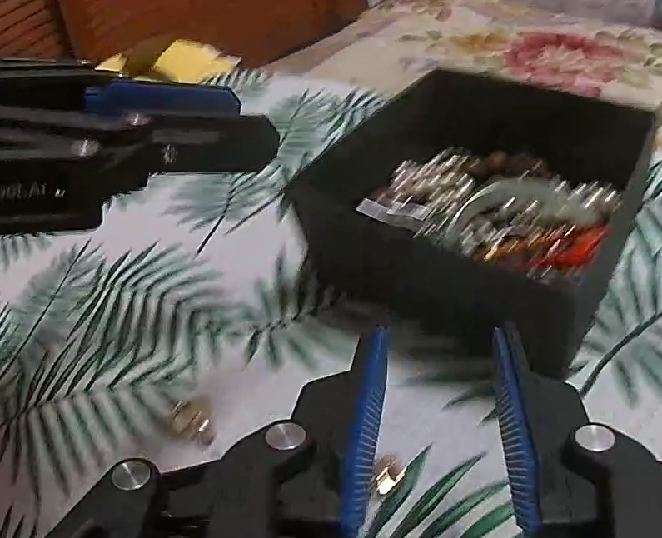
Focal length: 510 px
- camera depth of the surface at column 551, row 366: 6.8 in
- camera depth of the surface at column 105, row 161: 4.3 in
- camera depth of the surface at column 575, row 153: 9.4 in
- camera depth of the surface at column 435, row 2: 48.9 in
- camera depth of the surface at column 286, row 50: 49.1 in
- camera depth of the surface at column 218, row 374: 8.8 in
